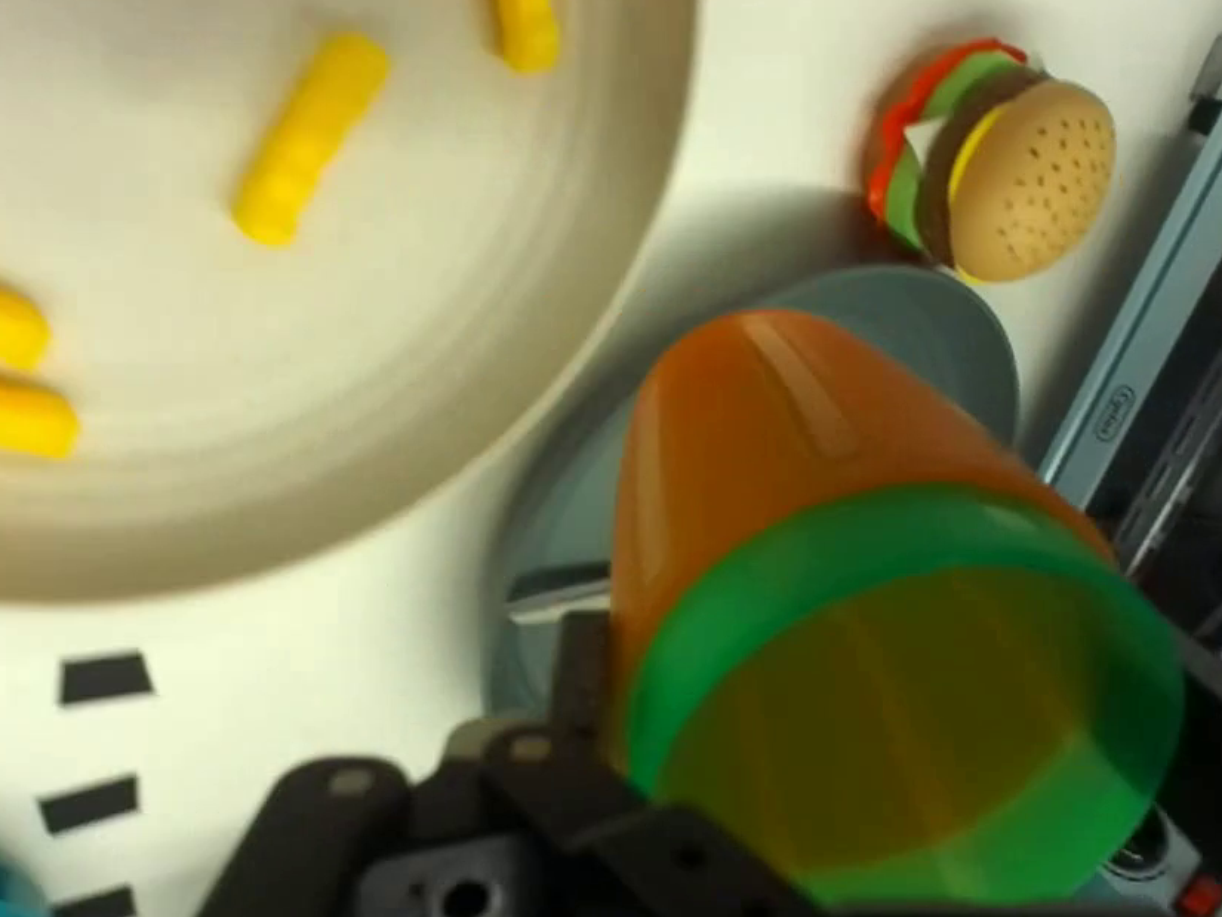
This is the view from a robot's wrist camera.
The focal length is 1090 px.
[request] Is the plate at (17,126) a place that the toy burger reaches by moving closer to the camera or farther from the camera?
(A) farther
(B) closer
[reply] (B)
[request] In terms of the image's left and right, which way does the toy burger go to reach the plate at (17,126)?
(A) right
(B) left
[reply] (B)
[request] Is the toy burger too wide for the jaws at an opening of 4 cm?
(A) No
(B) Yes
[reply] (B)
